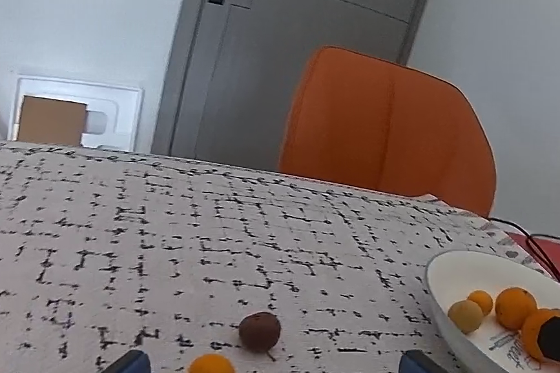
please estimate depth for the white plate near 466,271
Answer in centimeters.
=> The white plate near 466,271 has a depth from the camera of 39.9 cm.
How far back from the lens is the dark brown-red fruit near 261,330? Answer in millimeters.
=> The range from the camera to the dark brown-red fruit near 261,330 is 278 mm.
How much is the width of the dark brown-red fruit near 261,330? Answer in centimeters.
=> The width across the dark brown-red fruit near 261,330 works out to 2.4 cm.
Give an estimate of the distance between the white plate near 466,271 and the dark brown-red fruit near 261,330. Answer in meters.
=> The distance from the white plate near 466,271 to the dark brown-red fruit near 261,330 is 0.214 m.
